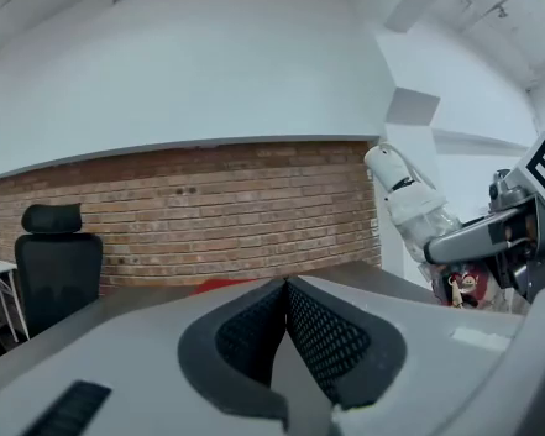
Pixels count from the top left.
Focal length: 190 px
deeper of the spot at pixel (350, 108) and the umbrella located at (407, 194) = the spot at pixel (350, 108)
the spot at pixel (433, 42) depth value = 81.7 cm
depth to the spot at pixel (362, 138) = 97.9 cm
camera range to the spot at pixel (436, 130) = 94.9 cm
